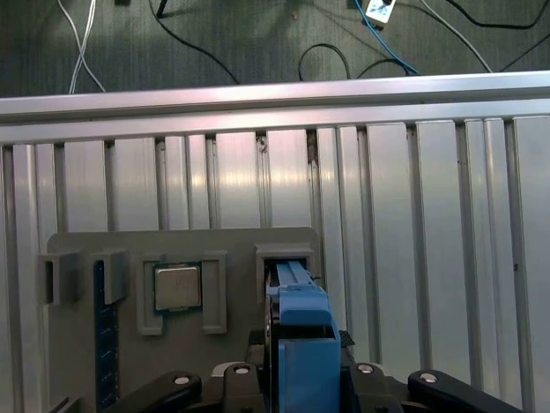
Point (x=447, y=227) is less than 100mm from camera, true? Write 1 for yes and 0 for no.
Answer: 0
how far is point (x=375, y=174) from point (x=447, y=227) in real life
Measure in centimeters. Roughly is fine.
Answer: ~7cm
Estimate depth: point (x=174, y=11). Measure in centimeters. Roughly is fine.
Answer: ~112cm
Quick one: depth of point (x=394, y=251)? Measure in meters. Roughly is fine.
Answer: ~0.28m
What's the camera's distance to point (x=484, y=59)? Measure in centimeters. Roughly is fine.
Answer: ~115cm
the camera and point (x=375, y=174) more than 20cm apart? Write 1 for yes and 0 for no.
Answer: 1
